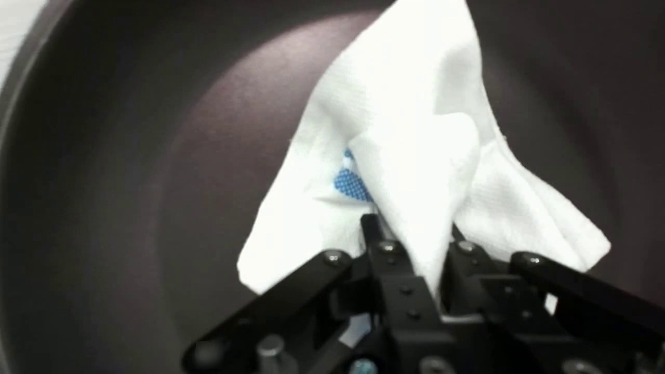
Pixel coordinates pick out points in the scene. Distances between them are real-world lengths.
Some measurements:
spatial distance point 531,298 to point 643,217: 5.3 inches.
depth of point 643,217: 7.3 inches.
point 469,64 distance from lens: 5.7 inches.
